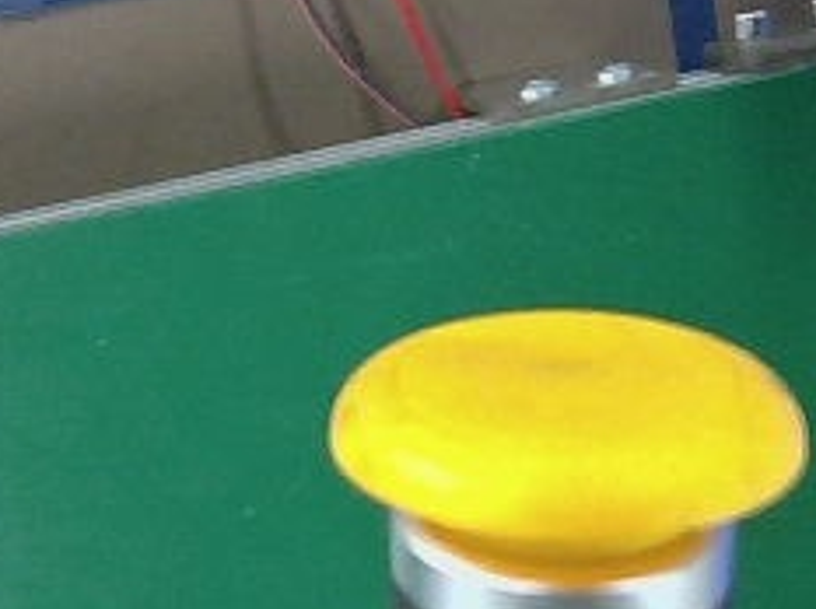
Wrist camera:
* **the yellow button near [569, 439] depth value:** 138 mm.
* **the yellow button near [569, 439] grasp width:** 41 mm.
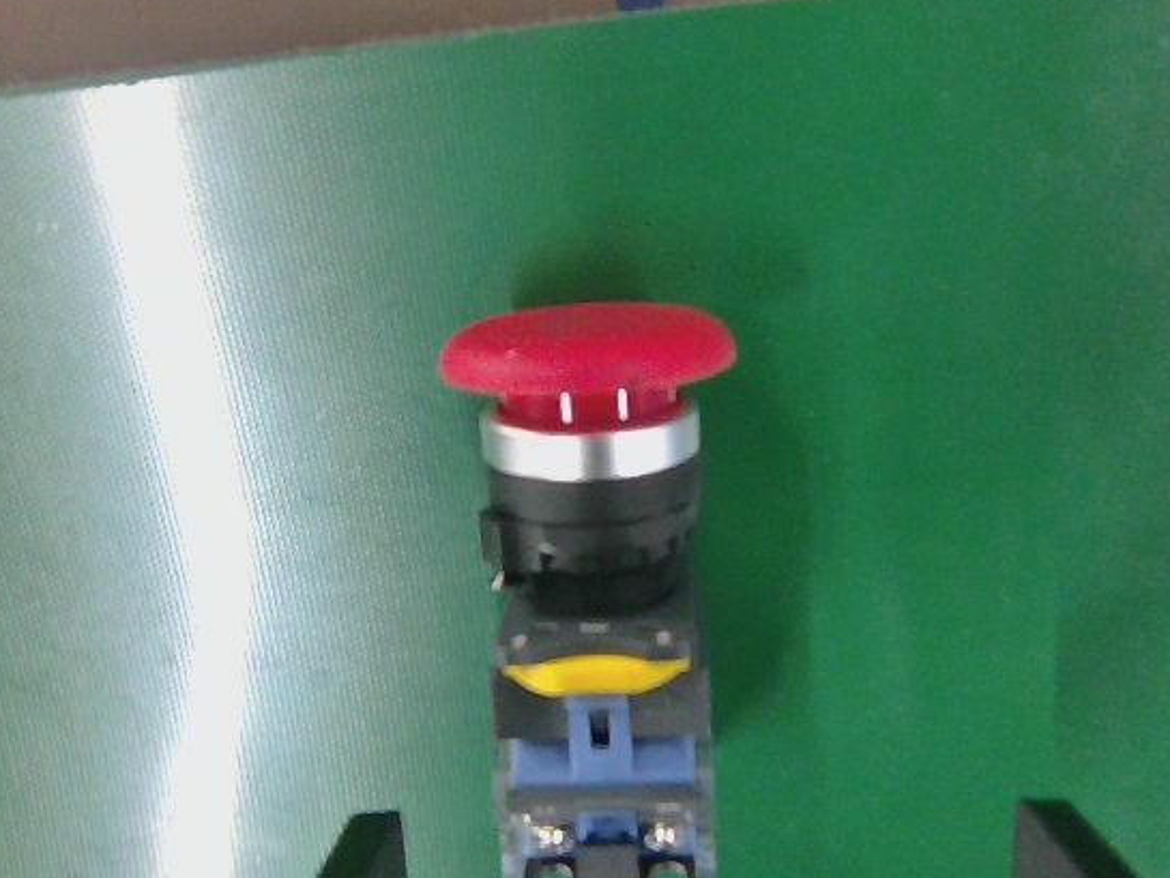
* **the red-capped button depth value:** 125 mm.
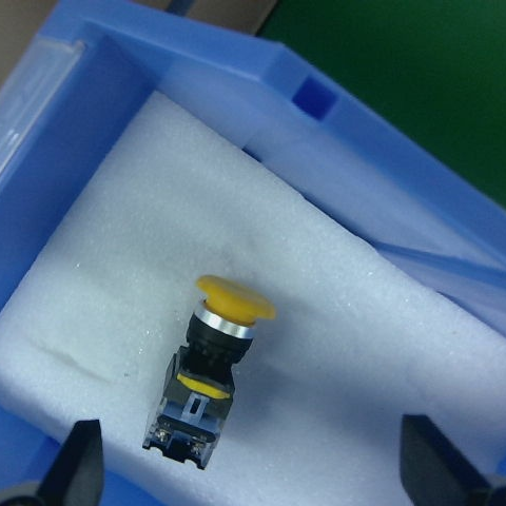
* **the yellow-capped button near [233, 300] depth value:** 213 mm.
